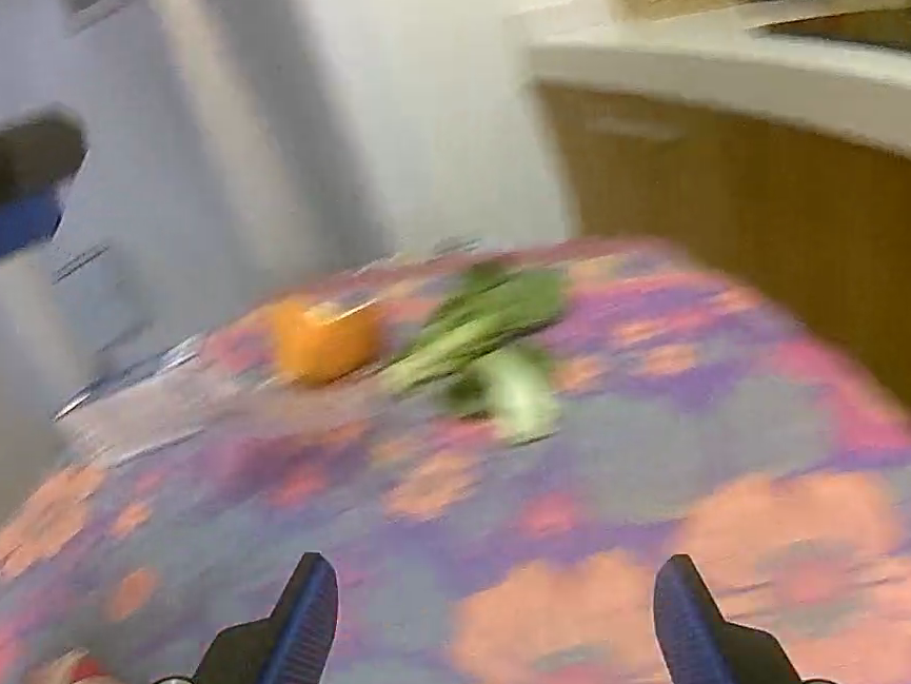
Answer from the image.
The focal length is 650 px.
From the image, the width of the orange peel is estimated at 56 mm.
